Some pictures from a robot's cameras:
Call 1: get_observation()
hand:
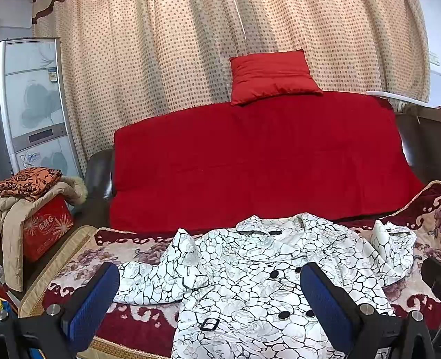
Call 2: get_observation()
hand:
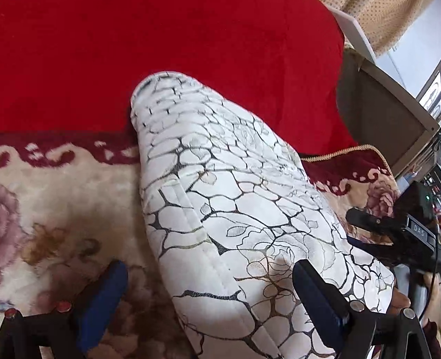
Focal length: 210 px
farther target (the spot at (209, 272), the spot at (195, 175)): the spot at (195, 175)
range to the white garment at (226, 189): 14.8 cm
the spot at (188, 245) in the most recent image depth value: 11.6 cm
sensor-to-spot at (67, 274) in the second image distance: 12.1 cm
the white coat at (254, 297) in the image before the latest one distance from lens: 39.8 cm
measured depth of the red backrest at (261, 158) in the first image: 81.9 cm
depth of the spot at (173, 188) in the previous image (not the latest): 87.0 cm
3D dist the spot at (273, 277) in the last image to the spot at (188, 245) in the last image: 5.2 cm
